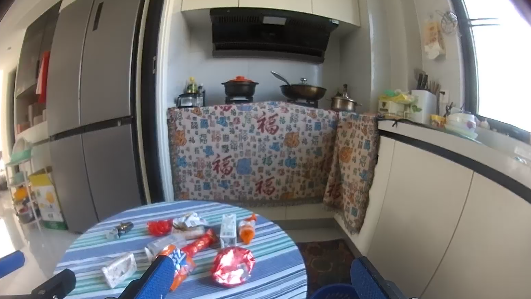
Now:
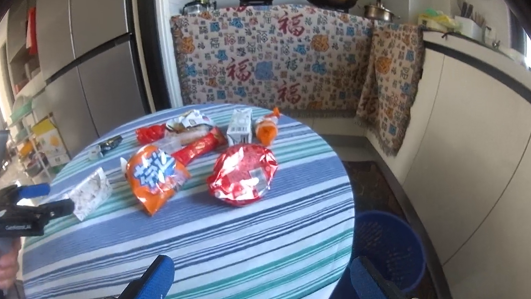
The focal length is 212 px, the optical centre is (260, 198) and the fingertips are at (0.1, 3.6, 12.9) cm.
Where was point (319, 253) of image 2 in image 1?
out of view
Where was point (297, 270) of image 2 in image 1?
out of view
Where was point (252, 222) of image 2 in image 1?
[239, 296]
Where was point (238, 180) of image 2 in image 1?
[230, 271]
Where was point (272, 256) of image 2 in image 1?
out of view
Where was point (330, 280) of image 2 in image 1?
out of view
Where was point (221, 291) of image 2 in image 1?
out of view
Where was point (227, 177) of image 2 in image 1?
[223, 269]
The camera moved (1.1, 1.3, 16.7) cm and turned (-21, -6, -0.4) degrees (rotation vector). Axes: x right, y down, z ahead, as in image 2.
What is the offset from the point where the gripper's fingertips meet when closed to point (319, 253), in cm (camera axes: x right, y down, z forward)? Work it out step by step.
Same point in image 1: out of view, so can't triangulate
Estimated depth: about 22.6 cm
Right of the camera: about 6.6 cm
Down from the camera: about 6.2 cm
Offset = (right, down, depth) - fingertips = (6.6, 6.2, 22.6) - (0.1, 3.6, 12.9) = (6.5, 2.6, 9.7) cm
Would the fingertips close on that exact spot? no
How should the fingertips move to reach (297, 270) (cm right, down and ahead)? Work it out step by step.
Same point in image 1: out of view, so can't triangulate
Estimated depth: about 21.2 cm
Right of the camera: about 3.9 cm
Down from the camera: about 7.6 cm
Offset = (right, down, depth) - fingertips = (3.9, 7.6, 21.2) - (0.1, 3.6, 12.9) = (3.8, 4.0, 8.3) cm
Would the fingertips close on that exact spot? no
